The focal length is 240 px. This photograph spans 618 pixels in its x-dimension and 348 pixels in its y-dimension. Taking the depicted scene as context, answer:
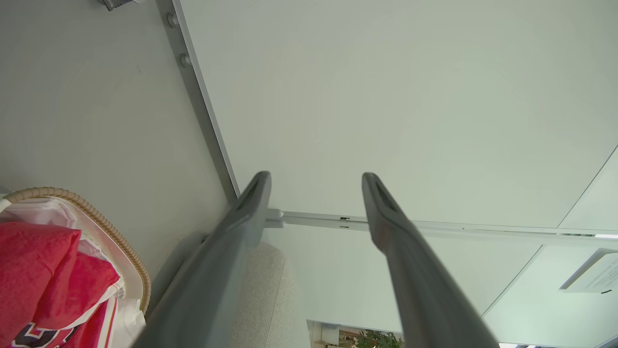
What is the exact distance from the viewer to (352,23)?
528mm

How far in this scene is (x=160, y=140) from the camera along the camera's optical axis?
1.864 ft

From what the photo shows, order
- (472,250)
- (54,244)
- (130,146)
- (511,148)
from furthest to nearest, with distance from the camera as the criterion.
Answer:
(472,250), (511,148), (130,146), (54,244)

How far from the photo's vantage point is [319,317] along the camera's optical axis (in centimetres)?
138.1

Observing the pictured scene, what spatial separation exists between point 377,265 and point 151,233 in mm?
842

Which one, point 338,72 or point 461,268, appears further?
point 461,268

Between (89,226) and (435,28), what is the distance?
2.394ft

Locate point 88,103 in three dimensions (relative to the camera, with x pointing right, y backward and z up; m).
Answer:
(-0.389, -0.396, 0.143)

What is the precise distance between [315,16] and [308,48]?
0.068m

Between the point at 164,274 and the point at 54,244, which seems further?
the point at 164,274

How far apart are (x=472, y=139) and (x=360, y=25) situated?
413mm

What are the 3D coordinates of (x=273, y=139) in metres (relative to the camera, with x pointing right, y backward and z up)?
(-0.114, -0.755, 0.142)

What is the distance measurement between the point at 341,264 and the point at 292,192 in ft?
1.391

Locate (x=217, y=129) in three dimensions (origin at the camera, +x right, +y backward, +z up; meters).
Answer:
(-0.302, -0.772, 0.181)

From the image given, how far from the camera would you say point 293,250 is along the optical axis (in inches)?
41.43

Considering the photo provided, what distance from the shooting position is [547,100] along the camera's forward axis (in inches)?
20.71

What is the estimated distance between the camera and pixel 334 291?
1.191 meters

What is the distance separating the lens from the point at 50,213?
28.1cm

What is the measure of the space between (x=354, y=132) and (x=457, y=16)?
34.1 centimetres

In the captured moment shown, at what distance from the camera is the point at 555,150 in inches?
23.31

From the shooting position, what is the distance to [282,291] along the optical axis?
0.585 metres

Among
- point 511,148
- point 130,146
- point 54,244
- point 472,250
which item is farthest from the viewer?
point 472,250

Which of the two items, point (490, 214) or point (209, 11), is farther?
point (490, 214)
